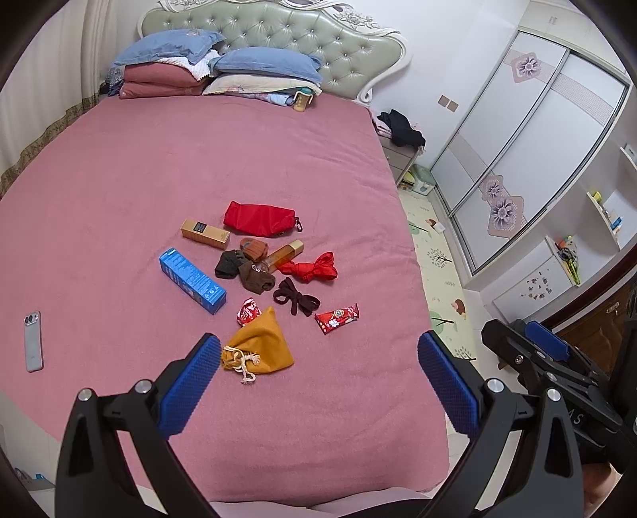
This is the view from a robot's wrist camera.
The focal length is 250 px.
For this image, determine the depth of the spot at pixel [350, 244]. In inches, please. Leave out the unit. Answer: 27.6
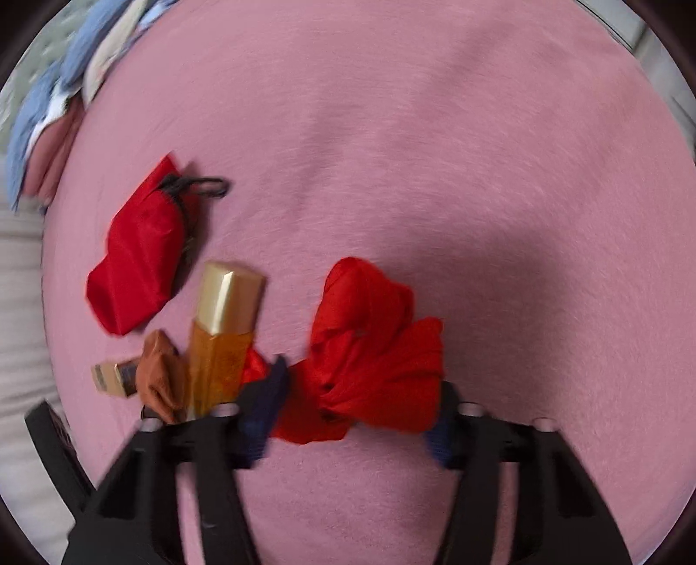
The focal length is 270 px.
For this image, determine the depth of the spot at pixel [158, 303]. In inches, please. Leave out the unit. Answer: 7.1
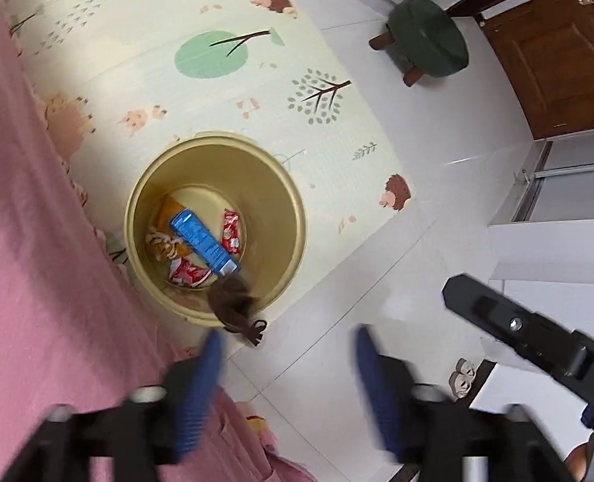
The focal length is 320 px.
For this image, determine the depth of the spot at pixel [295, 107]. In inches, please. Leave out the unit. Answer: 32.3
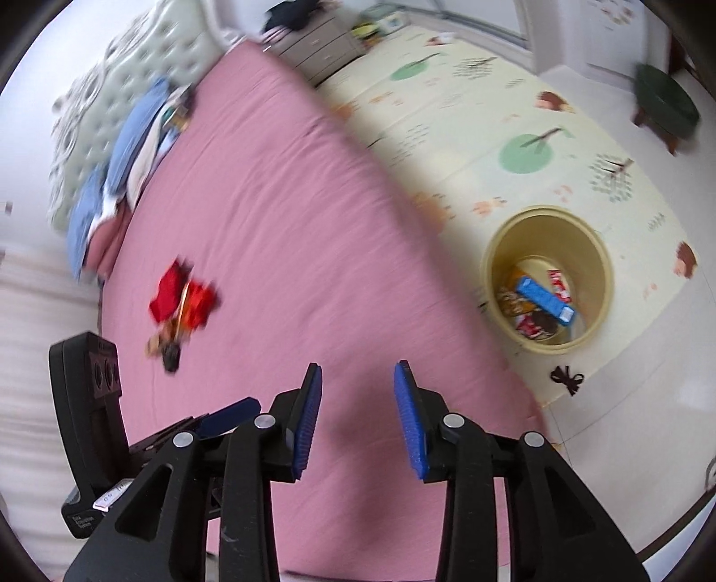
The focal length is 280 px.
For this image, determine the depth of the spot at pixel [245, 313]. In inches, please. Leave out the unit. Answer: 16.4
